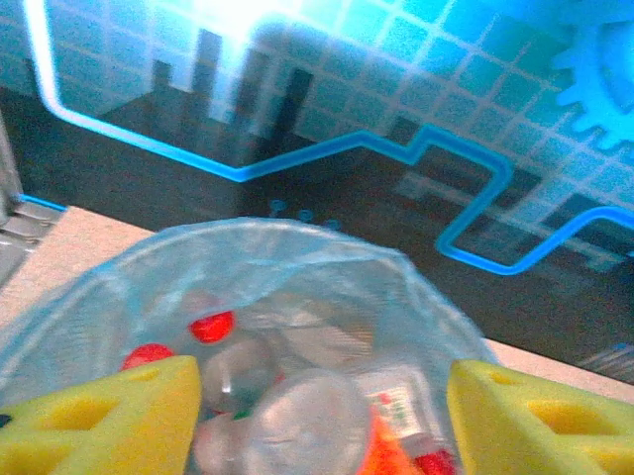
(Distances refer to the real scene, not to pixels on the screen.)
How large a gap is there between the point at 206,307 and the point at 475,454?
0.178 meters

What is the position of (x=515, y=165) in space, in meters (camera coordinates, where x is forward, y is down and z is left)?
(0.397, -0.074, -0.206)

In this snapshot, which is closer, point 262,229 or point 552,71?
point 262,229

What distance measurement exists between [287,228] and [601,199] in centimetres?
37.3

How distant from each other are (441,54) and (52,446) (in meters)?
0.358

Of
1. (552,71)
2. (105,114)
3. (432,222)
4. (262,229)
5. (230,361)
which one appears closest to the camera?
(262,229)

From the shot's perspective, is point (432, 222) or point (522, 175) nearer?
point (522, 175)

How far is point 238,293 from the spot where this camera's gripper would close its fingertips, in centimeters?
14.6

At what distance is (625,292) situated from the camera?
519 millimetres

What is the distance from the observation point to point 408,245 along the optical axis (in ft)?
1.639

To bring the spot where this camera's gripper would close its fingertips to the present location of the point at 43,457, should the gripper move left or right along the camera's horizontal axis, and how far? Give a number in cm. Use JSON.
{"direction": "left", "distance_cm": 4.3}

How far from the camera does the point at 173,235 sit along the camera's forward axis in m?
0.203

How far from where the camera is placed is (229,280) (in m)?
0.228

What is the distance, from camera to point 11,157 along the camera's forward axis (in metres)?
0.459

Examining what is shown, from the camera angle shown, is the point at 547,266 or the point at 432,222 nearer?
the point at 432,222

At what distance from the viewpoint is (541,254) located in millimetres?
485

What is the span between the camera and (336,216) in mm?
476

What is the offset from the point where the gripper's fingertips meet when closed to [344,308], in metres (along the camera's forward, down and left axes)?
(0.187, 0.018, -0.019)

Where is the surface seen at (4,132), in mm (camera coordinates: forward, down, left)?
(434, -119, 356)

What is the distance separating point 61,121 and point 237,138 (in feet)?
0.639

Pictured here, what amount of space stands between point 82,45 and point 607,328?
2.514 ft

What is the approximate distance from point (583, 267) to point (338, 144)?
0.363 meters

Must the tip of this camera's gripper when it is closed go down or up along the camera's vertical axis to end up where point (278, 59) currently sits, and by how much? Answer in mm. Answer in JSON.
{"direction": "up", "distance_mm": 193}

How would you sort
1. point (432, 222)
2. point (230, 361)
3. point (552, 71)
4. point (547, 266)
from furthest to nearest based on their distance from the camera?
point (547, 266), point (432, 222), point (552, 71), point (230, 361)

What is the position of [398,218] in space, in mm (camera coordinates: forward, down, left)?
(467, -23, -99)

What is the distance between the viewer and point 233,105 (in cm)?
38.2

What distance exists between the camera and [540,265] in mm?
500
